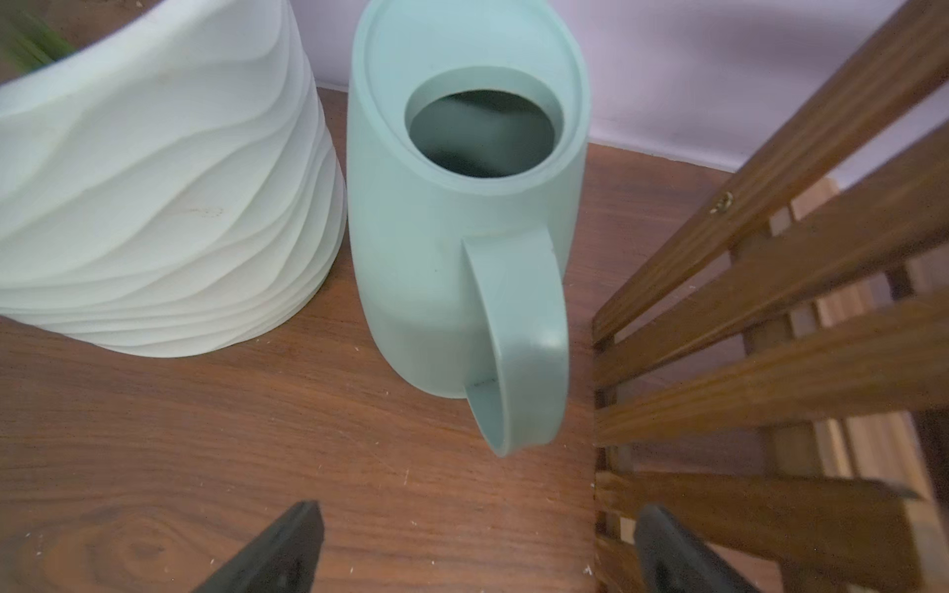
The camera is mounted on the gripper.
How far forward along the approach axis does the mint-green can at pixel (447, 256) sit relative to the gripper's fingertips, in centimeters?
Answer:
5.7 cm or so.
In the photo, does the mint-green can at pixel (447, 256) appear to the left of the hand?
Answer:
Yes
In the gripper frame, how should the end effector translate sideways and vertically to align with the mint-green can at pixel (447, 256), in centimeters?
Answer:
It's 1.0 cm to the left and 5.2 cm up in the gripper's frame.
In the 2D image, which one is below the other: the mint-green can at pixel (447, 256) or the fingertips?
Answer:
The fingertips appear below the mint-green can at pixel (447, 256) in the 2D image.
